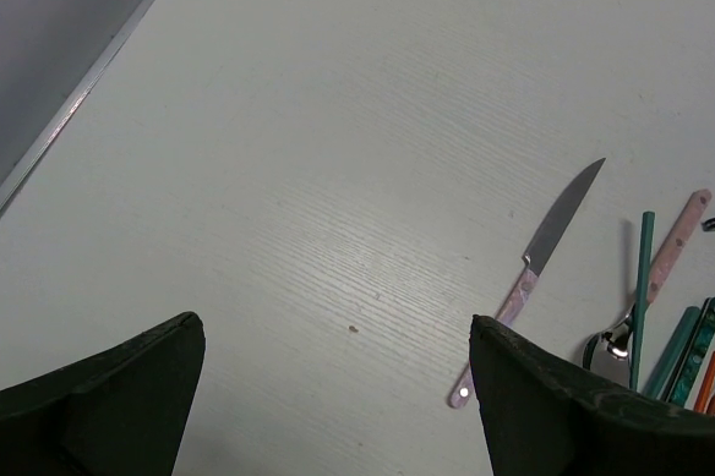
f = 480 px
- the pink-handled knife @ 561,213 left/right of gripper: right
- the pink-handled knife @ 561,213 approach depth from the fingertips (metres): 0.19
